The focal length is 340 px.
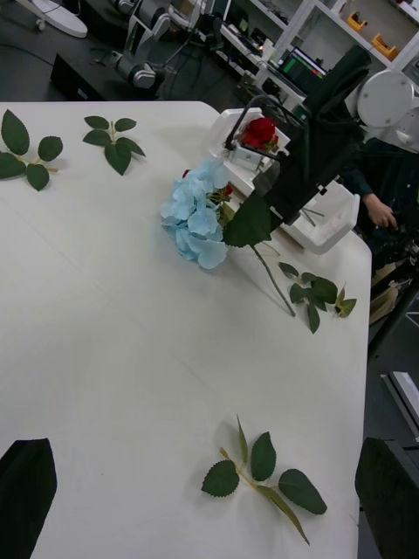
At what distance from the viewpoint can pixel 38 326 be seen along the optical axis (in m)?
0.324

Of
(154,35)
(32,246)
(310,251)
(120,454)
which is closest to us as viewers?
(120,454)

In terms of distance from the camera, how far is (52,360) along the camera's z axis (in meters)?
0.311

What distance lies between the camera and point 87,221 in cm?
45.2

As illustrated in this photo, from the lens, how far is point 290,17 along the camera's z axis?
473.3cm

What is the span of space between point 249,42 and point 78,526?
11.981 ft

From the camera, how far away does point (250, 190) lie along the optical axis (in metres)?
0.740

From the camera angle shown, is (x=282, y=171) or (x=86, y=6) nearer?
(x=282, y=171)

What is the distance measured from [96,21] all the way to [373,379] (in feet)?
12.573

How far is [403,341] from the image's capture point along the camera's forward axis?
258.9 cm

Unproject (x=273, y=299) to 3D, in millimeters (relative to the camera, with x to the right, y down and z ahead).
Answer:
(112, 33, 581)

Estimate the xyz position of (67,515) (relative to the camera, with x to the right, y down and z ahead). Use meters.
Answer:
(-0.101, 0.171, 0.245)

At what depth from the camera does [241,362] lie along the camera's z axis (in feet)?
1.450

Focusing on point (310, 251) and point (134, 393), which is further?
point (310, 251)

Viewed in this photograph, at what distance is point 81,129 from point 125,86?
2109 millimetres

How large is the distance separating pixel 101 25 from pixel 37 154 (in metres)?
3.587

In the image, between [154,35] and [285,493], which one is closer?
[285,493]

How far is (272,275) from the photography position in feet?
2.075

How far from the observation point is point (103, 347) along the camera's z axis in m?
0.347

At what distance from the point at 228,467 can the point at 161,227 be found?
347mm

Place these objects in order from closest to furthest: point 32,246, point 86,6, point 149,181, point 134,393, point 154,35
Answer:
point 134,393 < point 32,246 < point 149,181 < point 154,35 < point 86,6

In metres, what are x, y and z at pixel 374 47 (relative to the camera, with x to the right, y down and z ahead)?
(2.231, -3.117, 4.537)

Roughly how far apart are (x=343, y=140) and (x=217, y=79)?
486.0 cm
